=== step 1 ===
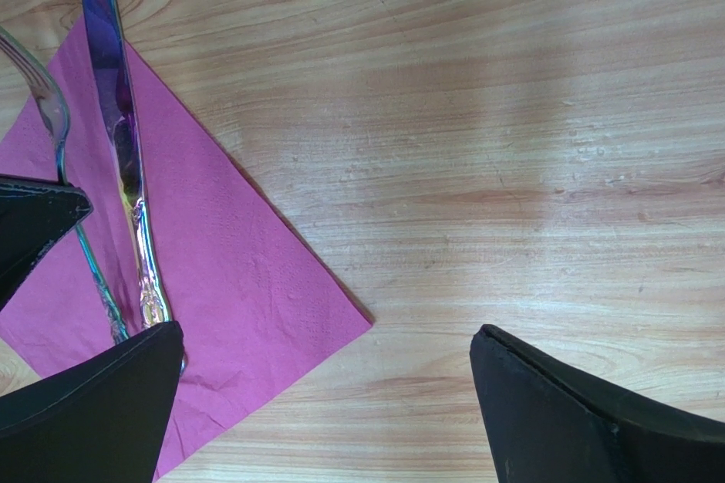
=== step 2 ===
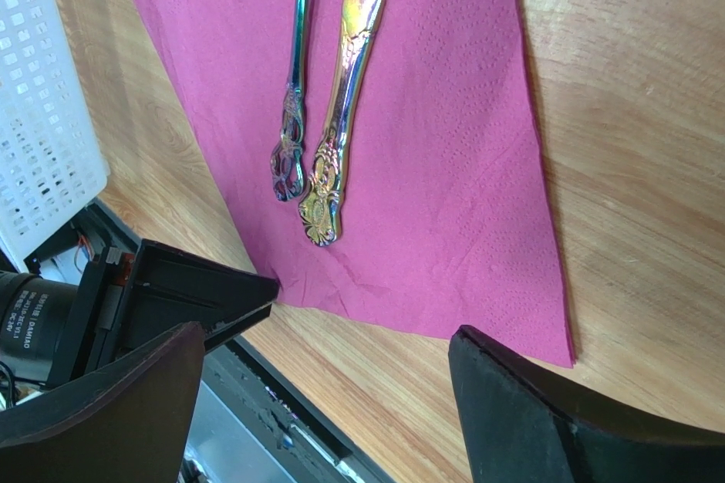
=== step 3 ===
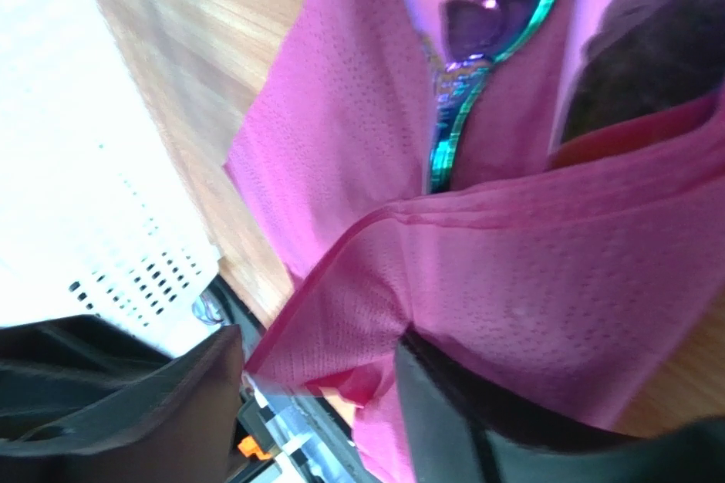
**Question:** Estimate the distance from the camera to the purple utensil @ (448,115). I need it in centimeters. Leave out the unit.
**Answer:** 8.0

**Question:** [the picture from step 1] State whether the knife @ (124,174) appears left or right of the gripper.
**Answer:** left

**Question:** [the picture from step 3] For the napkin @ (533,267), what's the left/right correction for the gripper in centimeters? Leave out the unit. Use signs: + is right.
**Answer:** +3.4

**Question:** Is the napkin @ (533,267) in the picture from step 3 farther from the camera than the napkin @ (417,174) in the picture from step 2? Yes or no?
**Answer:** No

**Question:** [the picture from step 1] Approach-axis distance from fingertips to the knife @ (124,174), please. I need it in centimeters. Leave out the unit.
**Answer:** 11.9

